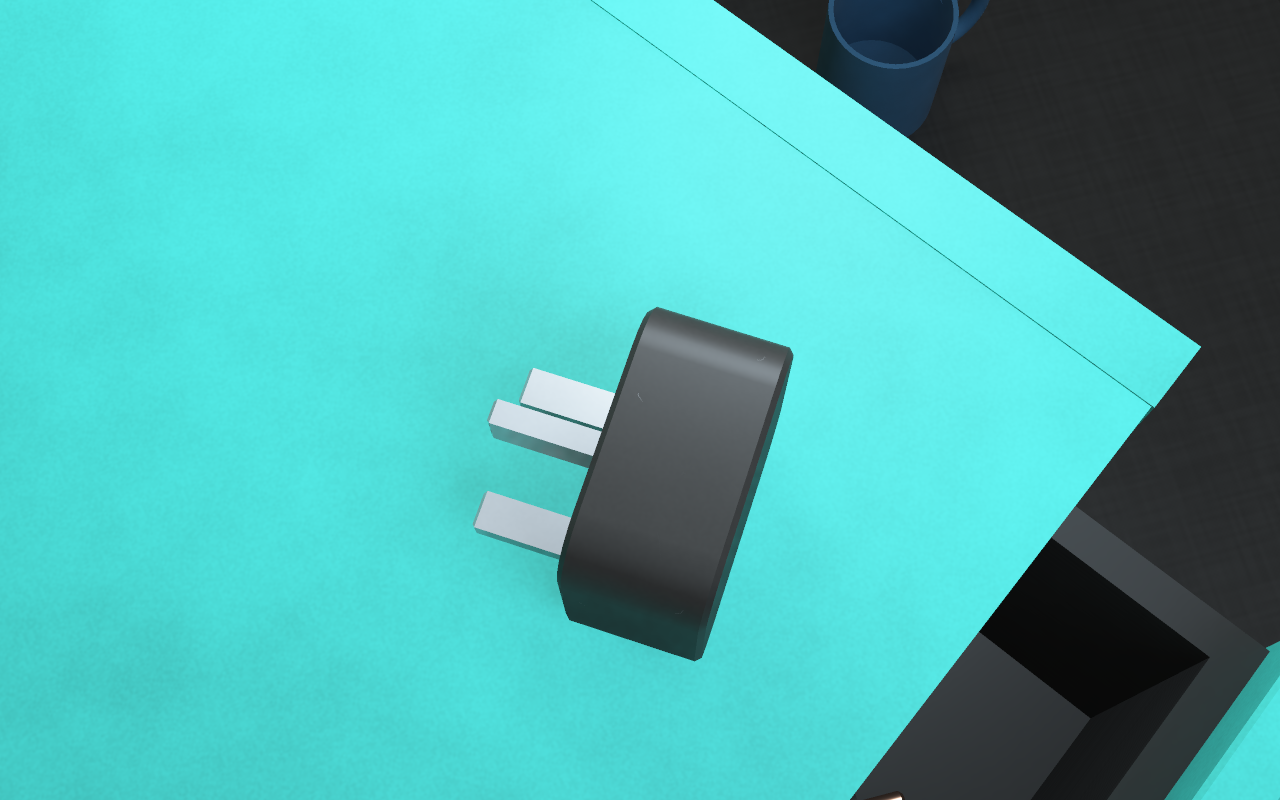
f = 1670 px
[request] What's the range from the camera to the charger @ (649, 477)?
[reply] 0.238 m or so.
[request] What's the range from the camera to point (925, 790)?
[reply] 0.392 m or so.
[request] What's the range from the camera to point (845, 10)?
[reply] 1.010 m or so.
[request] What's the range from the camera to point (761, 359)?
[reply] 0.244 m or so.
